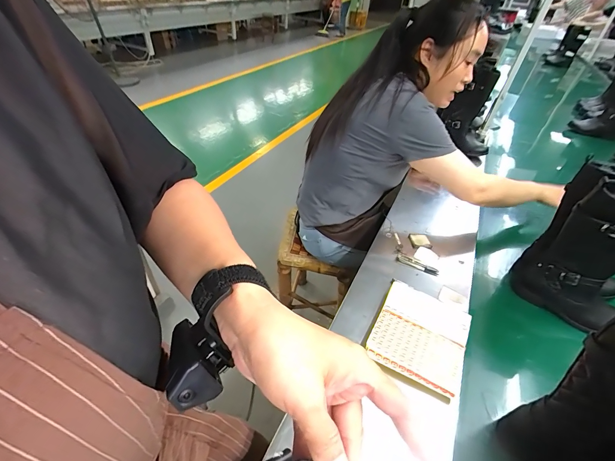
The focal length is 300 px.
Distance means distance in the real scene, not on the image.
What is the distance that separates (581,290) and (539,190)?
316 mm

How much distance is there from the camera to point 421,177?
3.443ft

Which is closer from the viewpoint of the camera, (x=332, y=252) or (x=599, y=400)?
(x=599, y=400)

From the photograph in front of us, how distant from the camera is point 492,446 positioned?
19.30 inches

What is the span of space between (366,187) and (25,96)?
2.595 ft

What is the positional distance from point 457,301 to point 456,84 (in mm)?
554

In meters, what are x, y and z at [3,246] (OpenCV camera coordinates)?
(-0.125, 0.007, 0.123)

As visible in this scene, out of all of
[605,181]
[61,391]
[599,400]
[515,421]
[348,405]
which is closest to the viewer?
[61,391]

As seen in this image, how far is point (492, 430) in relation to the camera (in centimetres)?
50.4

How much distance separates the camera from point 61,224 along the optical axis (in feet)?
0.504

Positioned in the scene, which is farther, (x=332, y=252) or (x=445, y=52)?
(x=332, y=252)

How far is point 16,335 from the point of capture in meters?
0.119

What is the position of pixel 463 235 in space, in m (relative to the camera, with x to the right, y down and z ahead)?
(0.488, 0.015, 0.936)

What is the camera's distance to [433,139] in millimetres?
729

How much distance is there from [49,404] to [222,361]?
0.359 feet

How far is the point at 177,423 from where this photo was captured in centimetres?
31.7

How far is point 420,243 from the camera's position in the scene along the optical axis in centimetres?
77.6

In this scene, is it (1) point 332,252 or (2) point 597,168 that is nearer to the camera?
(2) point 597,168

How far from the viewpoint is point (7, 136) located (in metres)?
0.141

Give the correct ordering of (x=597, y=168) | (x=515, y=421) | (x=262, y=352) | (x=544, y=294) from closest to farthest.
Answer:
1. (x=262, y=352)
2. (x=515, y=421)
3. (x=597, y=168)
4. (x=544, y=294)

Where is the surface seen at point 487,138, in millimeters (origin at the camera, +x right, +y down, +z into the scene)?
(769, -395, 1280)

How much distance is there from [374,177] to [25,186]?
795 millimetres

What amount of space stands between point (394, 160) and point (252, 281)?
691 millimetres
